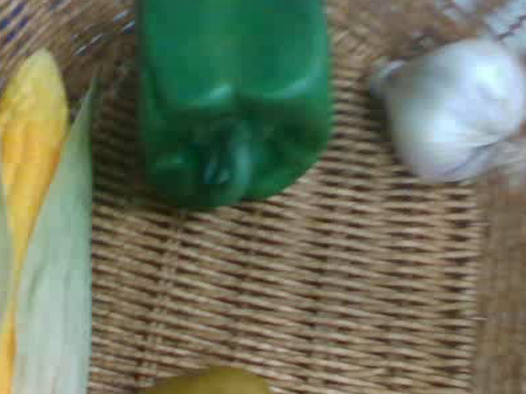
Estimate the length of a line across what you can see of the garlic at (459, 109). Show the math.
Real size ≈ 4.5 cm
Edge pixels: (438, 48), (481, 171)
Size in pixels = √((481 - 438)² + (171 - 48)²) = 130 px
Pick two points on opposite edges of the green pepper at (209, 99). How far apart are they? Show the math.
Real size ≈ 5.6 cm
Edge pixels: (139, 101), (332, 96)
Size in pixels = √((332 - 139)² + (101 - 96)²) = 193 px
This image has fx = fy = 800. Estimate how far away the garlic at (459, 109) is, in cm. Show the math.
Depth = focal length · real size / size in pixels = 800 · 4.5 / 130 = 27.7 cm
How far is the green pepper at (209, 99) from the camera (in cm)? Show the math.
Depth = focal length · real size / size in pixels = 800 · 5.6 / 193 = 23.2 cm
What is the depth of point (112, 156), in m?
0.295
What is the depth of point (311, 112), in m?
0.238
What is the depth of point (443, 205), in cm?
29.5
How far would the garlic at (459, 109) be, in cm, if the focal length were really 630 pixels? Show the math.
Depth = focal length · real size / size in pixels = 630 · 4.5 / 130 = 21.8 cm
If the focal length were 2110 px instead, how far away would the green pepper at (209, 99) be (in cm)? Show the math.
Depth = focal length · real size / size in pixels = 2110 · 5.6 / 193 = 61.2 cm
